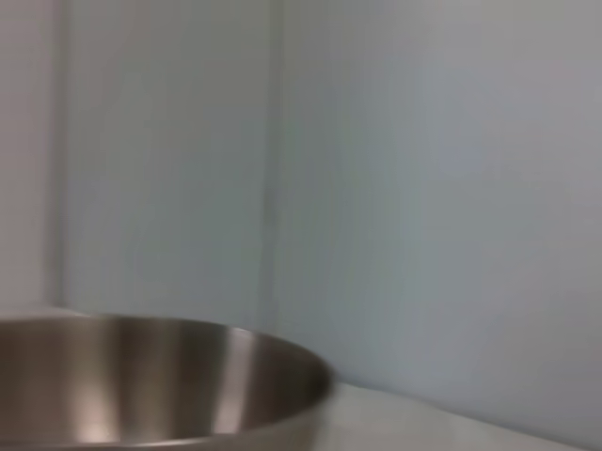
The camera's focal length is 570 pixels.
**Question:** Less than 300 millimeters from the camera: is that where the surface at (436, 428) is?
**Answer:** No

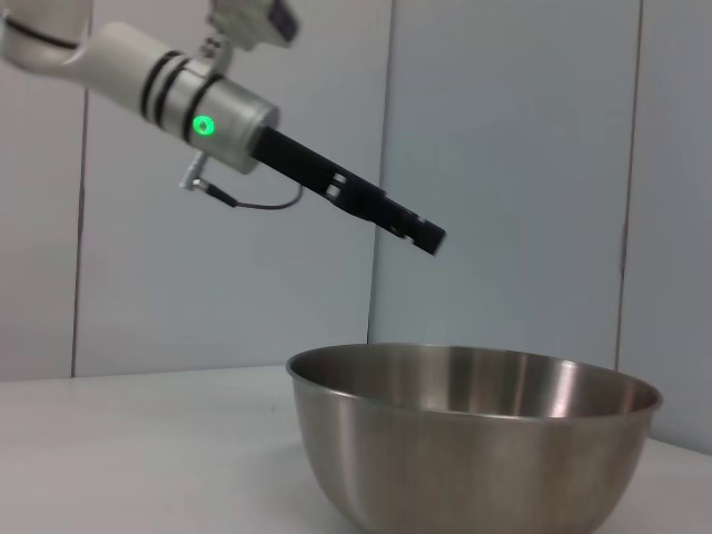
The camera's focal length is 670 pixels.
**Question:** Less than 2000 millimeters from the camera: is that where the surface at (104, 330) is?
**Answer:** Yes

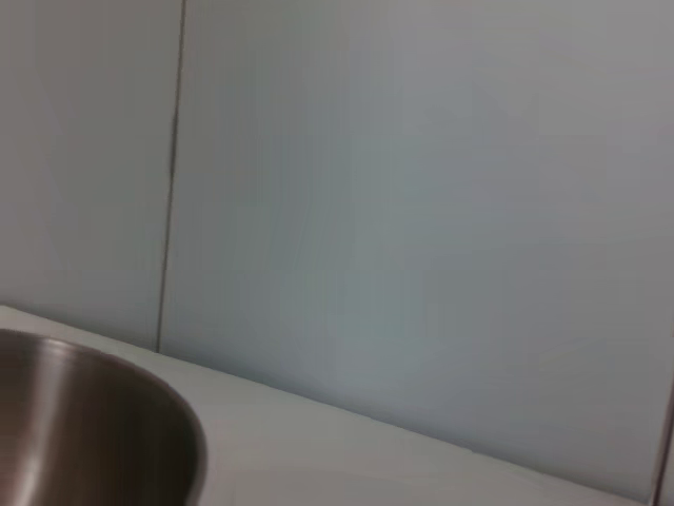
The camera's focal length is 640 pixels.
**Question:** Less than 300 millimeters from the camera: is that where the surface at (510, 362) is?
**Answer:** No

